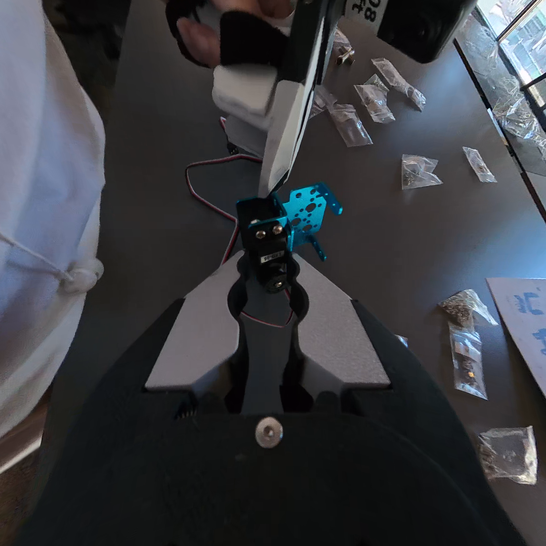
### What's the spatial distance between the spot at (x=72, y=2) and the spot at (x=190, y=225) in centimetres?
181.1 cm

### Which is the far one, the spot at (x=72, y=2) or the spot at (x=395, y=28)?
The spot at (x=72, y=2)

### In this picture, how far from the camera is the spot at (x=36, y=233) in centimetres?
10.0 cm

